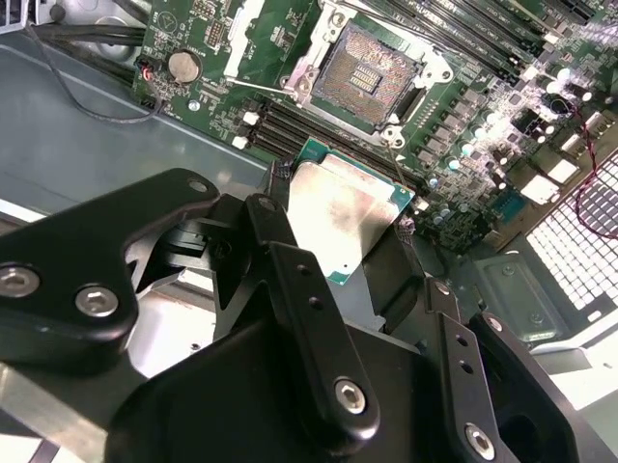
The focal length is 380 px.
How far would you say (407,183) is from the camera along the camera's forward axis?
1.004 feet

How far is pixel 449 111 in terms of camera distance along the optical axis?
273 mm

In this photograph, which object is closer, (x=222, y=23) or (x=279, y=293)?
(x=279, y=293)

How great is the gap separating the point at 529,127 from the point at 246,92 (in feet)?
0.663

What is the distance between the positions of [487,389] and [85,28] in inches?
11.99

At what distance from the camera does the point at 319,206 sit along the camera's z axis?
145 mm

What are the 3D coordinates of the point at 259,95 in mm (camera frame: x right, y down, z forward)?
(-34, -94, 271)

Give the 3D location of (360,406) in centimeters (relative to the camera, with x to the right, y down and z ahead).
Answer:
(0.9, 3.0, 6.4)

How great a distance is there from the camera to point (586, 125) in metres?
0.263

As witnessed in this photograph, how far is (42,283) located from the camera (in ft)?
0.201

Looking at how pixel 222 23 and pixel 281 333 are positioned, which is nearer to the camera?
pixel 281 333

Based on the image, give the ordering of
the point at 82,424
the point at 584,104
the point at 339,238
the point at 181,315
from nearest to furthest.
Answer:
the point at 82,424 → the point at 339,238 → the point at 584,104 → the point at 181,315

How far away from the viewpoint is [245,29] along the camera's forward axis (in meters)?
0.246

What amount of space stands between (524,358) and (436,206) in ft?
0.745

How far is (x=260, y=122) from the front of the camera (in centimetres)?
27.4

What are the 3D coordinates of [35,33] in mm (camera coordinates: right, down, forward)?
(-174, -125, 242)

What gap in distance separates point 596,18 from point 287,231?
0.869 feet

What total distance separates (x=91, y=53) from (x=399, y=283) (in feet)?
0.889

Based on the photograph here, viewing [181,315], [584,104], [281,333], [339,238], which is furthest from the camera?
[181,315]

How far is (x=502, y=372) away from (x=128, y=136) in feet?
0.797

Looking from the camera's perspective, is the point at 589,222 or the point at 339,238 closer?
the point at 339,238

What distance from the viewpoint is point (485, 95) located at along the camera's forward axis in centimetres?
26.7

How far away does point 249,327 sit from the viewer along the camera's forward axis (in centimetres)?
7.9
